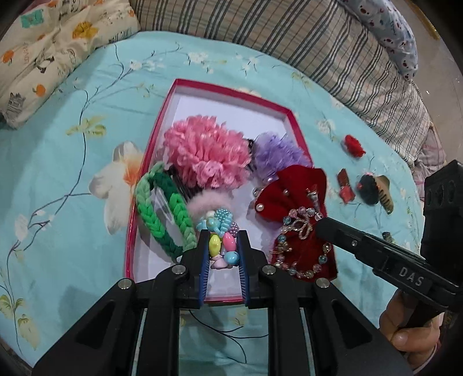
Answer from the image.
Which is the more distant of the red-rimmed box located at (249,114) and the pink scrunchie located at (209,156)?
The red-rimmed box
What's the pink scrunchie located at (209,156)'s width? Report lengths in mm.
79 mm
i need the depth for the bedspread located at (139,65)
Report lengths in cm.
25.6 cm
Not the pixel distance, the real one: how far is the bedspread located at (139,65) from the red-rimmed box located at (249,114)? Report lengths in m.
0.237 m
